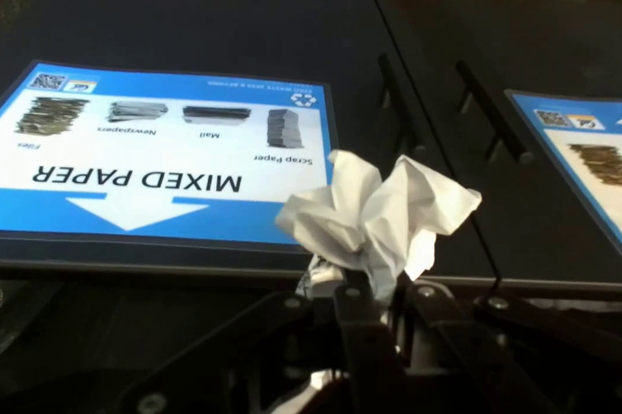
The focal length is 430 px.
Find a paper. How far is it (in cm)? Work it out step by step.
Location: (364, 221)
Opposite edges: (335, 264), (415, 161)
Apparent size = √((415 − 335)² + (264 − 161)²) = 130 px
Actual size ≈ 4.6 cm
Depth = focal length × actual size / apparent size = 430 × 4.6 / 130 = 15.2 cm
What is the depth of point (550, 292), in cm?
28.0
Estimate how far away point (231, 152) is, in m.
0.343
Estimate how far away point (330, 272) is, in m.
0.146
